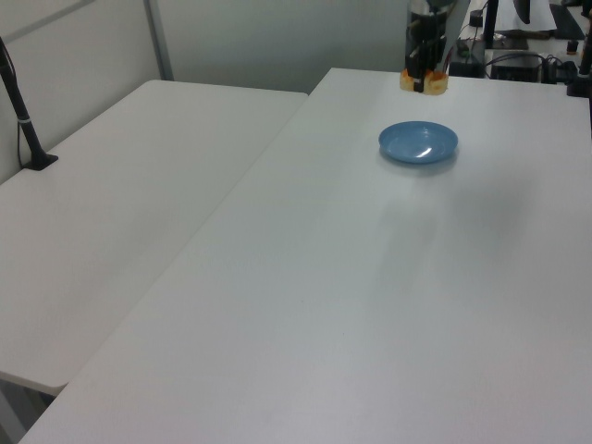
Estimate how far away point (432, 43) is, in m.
1.259
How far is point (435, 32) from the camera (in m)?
1.210
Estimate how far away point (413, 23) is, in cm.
122.1
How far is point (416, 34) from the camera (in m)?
1.225
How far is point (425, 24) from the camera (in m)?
1.200
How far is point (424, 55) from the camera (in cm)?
125.1
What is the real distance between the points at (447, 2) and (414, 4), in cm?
14.9
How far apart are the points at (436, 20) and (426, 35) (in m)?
0.035
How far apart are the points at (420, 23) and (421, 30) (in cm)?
1.4
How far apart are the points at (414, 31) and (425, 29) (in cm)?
2.6
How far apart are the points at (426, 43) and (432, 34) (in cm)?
3.0
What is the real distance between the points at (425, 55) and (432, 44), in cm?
3.2
